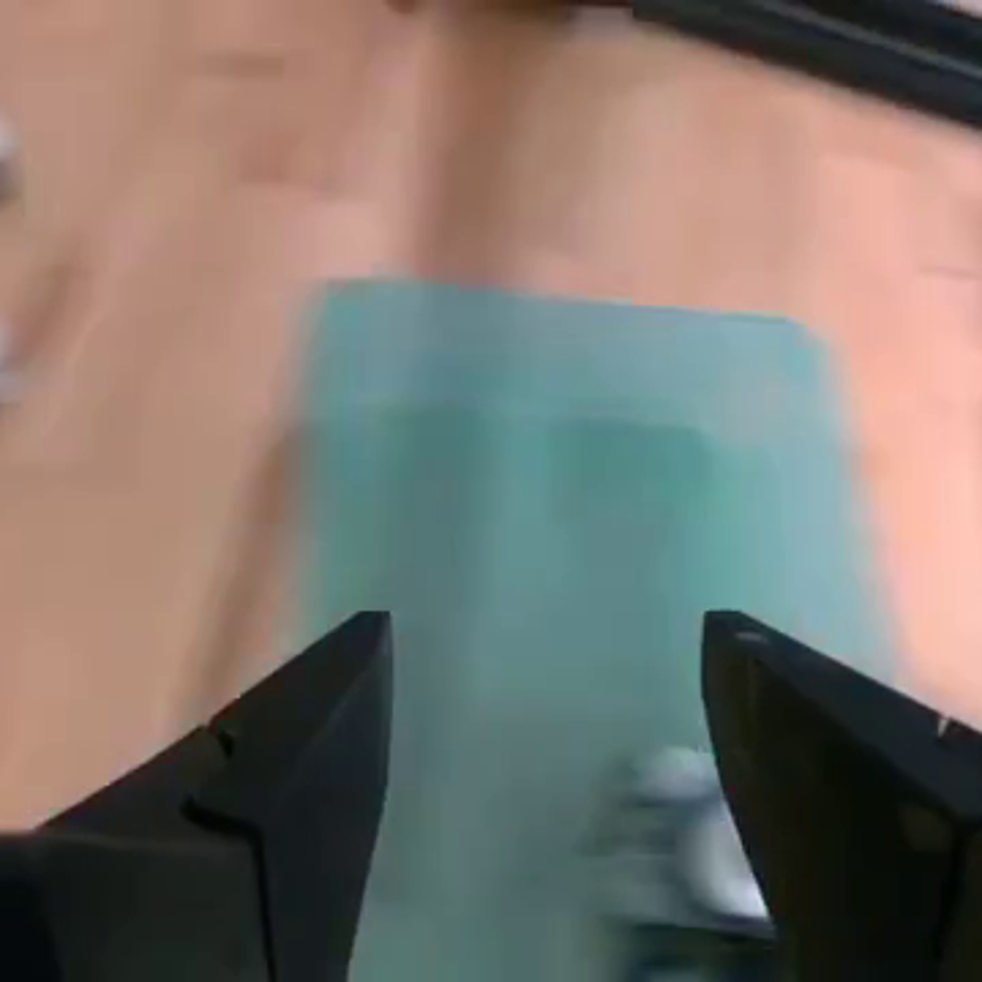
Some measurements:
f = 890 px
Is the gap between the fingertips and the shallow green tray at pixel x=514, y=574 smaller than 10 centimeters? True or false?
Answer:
false
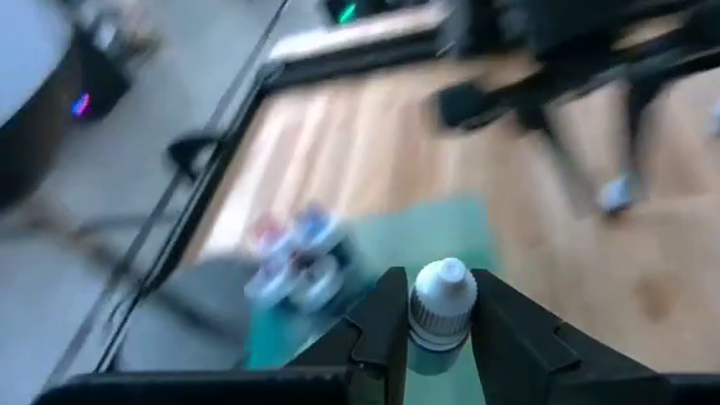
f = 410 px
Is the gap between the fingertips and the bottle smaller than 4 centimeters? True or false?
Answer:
true
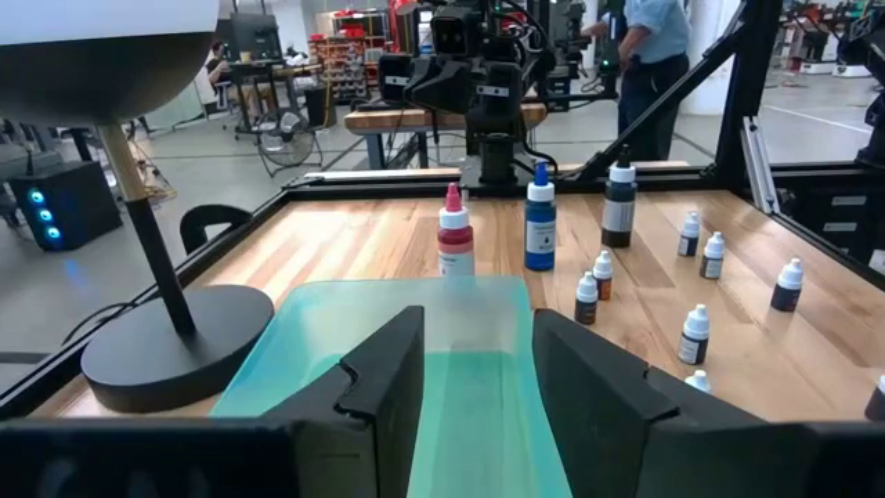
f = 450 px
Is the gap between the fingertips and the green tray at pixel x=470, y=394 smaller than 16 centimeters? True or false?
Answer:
false
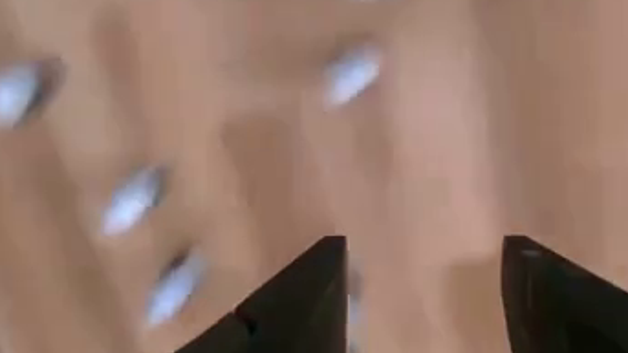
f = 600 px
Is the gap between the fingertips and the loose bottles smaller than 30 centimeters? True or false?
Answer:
true
